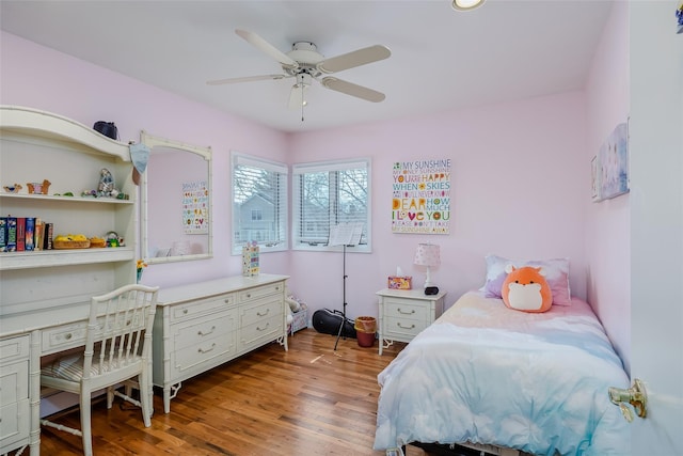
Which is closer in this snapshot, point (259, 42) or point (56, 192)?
point (259, 42)

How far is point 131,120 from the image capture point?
9.23ft

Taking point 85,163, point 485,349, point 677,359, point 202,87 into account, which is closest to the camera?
point 677,359

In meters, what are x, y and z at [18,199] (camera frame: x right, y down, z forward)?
(-2.01, -0.18, 2.16)

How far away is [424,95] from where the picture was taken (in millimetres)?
3219

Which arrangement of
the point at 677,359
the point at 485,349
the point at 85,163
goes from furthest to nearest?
the point at 85,163 > the point at 485,349 > the point at 677,359

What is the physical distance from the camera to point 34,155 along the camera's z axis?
7.38 feet

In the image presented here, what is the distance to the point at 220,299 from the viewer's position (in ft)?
9.59

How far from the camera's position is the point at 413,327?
11.2 ft

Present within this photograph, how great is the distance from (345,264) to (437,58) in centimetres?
252

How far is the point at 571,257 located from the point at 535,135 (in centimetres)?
118

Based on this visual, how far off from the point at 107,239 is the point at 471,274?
10.6 ft

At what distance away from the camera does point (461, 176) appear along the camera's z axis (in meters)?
3.62

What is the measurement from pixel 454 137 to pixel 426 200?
0.71 meters

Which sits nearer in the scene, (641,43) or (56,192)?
(641,43)

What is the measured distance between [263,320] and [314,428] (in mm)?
1349

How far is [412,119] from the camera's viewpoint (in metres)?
3.86

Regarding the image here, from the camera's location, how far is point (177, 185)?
3217mm

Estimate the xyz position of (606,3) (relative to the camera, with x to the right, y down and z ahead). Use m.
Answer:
(1.43, -1.21, 1.88)

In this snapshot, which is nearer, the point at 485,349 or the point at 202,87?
the point at 485,349

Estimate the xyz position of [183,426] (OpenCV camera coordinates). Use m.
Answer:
(-1.04, 1.31, 2.29)

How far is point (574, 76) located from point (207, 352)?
371cm

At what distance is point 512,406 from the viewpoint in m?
1.59
